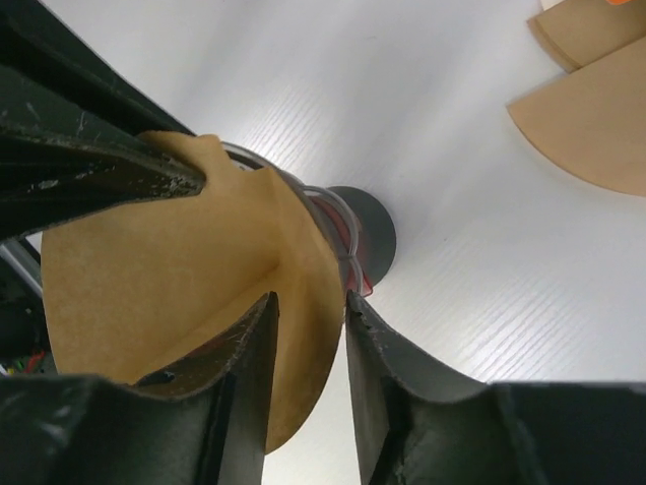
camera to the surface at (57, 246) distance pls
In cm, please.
13.5
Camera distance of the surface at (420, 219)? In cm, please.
31.6
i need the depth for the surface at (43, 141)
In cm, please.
9.1
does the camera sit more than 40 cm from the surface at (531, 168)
no
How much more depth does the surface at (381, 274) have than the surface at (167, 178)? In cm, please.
19.3
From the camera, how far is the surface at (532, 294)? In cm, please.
29.6
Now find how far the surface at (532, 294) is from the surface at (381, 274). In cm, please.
11.4
